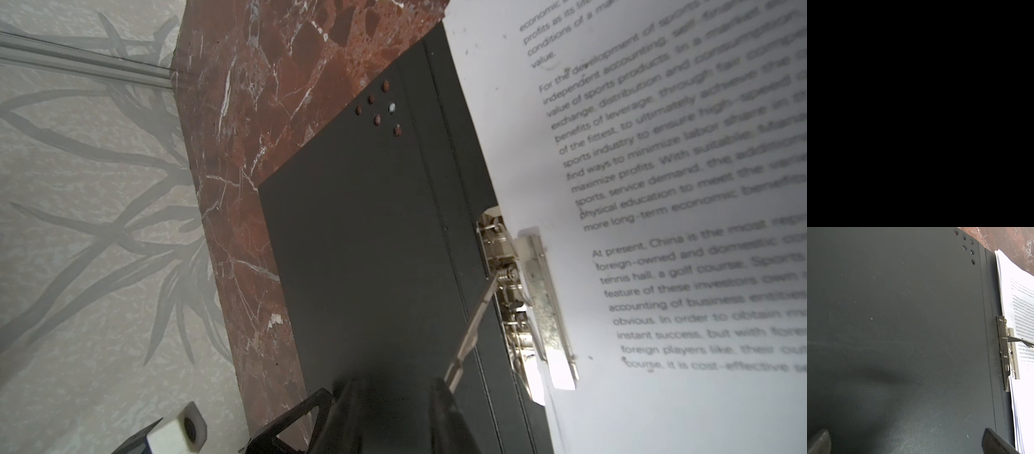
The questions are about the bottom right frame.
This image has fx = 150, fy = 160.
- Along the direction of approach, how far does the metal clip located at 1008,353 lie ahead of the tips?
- 12.1 cm
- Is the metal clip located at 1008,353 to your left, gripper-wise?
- no
